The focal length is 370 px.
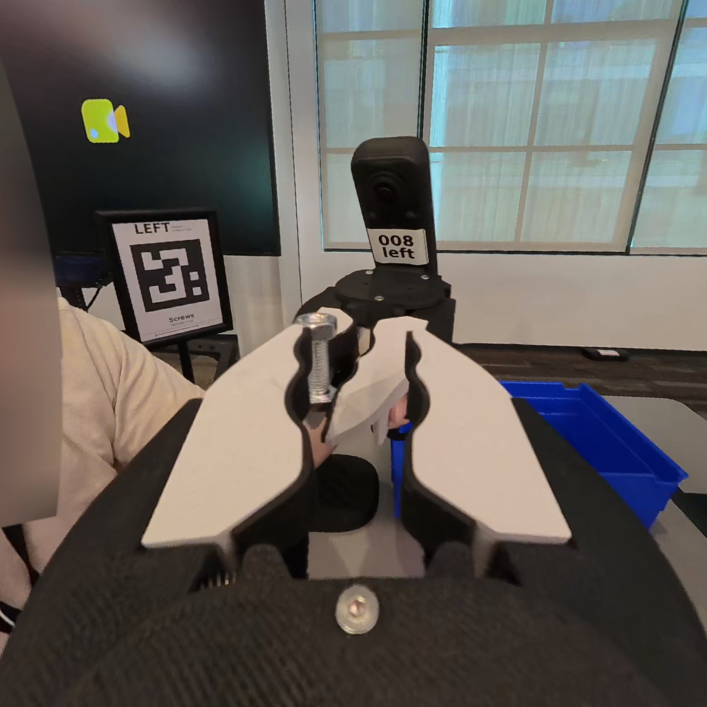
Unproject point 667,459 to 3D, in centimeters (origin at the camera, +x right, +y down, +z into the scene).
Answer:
(33.6, 11.2, 39.0)

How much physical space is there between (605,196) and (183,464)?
3.265 metres

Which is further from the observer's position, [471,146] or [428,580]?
[471,146]

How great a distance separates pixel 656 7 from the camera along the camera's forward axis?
2174 millimetres

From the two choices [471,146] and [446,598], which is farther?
[471,146]

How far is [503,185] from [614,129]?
29.70 inches

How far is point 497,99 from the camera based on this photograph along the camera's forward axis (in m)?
2.455

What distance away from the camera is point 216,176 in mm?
1358

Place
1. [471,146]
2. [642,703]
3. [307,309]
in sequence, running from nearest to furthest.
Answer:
[642,703] → [307,309] → [471,146]

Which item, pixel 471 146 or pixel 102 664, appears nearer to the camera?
pixel 102 664

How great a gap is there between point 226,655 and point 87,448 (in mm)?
395

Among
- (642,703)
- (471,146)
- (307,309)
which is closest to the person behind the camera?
(642,703)

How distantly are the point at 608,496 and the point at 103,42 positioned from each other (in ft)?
5.925

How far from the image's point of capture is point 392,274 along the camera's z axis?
0.847 ft

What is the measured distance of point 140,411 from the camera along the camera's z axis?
38.6cm

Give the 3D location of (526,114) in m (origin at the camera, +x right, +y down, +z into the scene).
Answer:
(1.172, -1.619, 2.460)

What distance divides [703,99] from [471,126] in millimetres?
1437

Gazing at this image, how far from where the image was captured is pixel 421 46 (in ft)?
7.884

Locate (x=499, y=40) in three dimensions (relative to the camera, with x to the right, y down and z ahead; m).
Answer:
(0.944, -2.020, 2.342)

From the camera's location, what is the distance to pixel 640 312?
270.0cm

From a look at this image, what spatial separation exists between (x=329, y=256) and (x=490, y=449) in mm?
2935

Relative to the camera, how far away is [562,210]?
8.598ft

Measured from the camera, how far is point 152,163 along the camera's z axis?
4.487 feet
